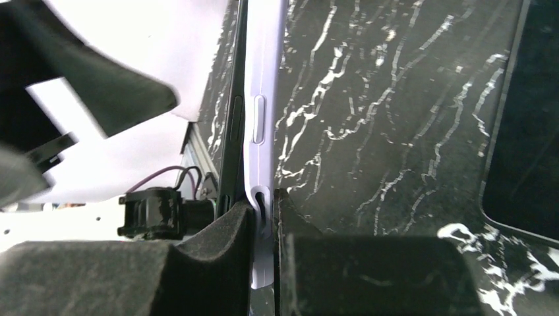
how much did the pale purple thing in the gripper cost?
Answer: i can't tell its price from a photo.
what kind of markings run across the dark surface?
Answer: it has irregular whitish veins and speckles, like marble.
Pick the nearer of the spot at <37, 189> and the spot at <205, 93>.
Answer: Should be the spot at <37, 189>.
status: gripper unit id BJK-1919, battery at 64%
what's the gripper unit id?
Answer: it's BJK-1919
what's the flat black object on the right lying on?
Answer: it's lying on a dark, stone-look surface.
